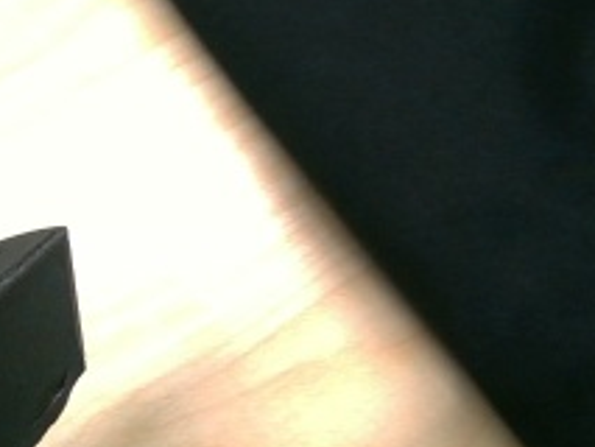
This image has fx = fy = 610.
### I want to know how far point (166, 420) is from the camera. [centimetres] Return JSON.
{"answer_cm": 11.3}

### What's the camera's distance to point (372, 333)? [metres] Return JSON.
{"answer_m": 0.126}

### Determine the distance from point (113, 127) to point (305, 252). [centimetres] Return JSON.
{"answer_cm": 5.4}

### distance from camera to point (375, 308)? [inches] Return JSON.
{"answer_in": 5.1}

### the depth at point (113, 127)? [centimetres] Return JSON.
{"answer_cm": 14.2}

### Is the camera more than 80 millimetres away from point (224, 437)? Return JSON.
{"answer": true}

